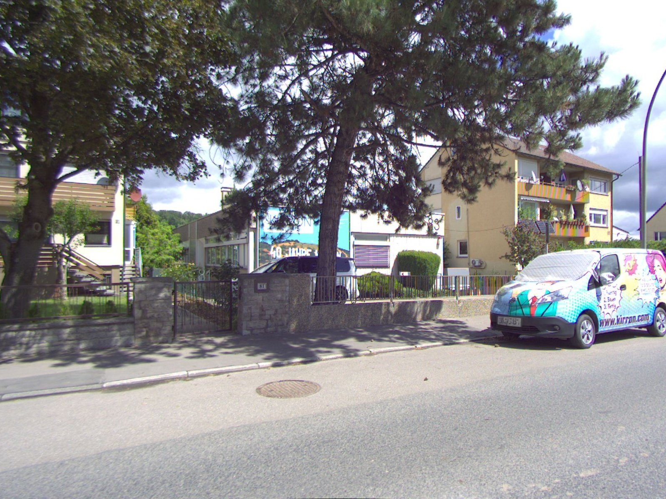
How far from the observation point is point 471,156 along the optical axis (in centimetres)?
926

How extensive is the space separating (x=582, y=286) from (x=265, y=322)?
6.07 meters

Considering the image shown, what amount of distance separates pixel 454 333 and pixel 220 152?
21.5 ft

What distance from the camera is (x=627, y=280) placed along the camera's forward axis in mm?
8163

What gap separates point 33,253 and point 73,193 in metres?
7.96

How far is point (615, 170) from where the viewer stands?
119ft

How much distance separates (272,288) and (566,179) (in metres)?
35.5

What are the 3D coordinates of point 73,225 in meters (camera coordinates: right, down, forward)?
(-10.04, -0.88, 16.10)

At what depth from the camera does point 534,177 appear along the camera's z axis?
3115cm

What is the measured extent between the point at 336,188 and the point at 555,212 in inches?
1112

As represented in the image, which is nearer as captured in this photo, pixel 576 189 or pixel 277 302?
pixel 277 302

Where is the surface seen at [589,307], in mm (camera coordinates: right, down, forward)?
(4769, 1049, 7503)

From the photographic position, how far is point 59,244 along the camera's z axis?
1757 cm

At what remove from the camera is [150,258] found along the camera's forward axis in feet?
101

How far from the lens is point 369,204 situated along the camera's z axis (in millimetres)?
14203

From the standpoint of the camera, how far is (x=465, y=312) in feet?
36.1

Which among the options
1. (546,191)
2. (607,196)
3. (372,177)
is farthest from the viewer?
(607,196)

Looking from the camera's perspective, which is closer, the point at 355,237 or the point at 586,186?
the point at 355,237

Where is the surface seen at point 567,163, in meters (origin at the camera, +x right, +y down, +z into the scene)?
(19.34, -6.83, 33.44)

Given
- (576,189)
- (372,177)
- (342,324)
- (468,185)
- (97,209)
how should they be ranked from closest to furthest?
(342,324), (468,185), (372,177), (97,209), (576,189)

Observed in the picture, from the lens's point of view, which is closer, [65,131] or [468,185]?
[65,131]

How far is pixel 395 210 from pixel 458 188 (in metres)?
2.32

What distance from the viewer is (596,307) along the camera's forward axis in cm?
766
